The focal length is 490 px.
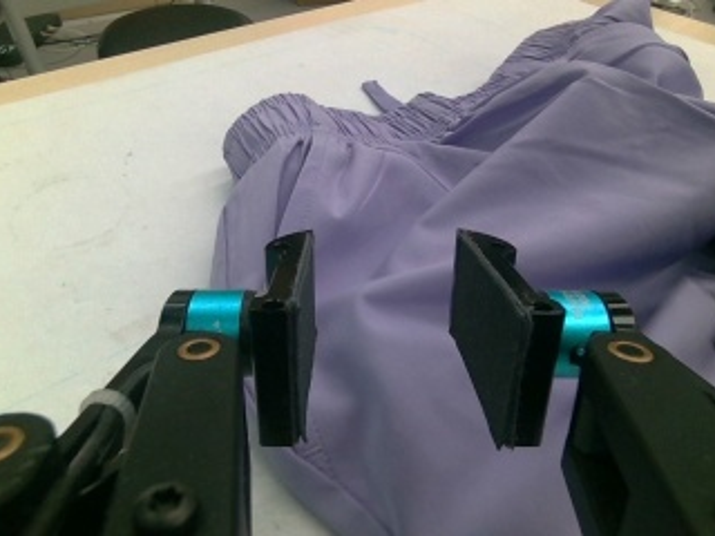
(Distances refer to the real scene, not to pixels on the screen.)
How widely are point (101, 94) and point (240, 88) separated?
8.3cm

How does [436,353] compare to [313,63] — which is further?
[313,63]

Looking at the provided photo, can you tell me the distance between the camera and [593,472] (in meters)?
0.075

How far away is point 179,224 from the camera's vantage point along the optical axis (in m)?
0.210

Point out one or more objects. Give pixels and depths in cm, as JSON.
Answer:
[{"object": "cloth", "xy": [564, 168], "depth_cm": 18.1}]

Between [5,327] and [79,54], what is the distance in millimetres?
2045

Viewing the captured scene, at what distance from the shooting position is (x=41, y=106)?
27.4 cm

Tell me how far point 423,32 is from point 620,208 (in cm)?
26.9

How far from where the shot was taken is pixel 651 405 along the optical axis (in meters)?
0.063

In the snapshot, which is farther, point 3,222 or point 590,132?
point 3,222

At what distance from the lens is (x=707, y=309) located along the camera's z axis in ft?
0.558

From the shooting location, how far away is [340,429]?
13.8cm

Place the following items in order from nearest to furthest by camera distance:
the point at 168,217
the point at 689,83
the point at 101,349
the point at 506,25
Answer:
1. the point at 101,349
2. the point at 168,217
3. the point at 689,83
4. the point at 506,25

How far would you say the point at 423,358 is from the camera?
0.134m

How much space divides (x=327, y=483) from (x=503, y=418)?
6.6 centimetres

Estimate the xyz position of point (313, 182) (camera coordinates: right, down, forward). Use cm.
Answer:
(-1.6, -3.1, 17.5)

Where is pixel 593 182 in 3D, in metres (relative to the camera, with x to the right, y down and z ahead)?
(0.085, -0.031, 0.178)

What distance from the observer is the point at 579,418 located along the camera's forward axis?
78 mm
